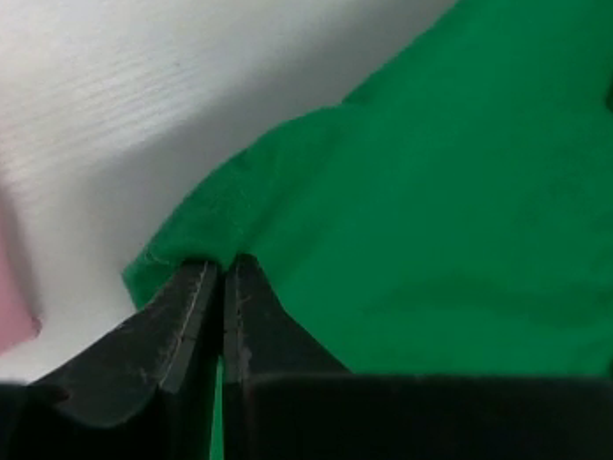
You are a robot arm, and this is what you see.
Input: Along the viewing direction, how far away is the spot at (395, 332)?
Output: 32.7 cm
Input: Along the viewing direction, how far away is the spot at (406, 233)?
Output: 31.4 cm
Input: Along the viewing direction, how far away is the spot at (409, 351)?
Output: 33.1 cm
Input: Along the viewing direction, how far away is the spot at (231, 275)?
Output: 12.6 cm
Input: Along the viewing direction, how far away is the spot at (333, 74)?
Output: 33.8 cm
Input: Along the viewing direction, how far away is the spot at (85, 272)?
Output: 30.7 cm
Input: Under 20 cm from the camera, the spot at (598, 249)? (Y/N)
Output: N
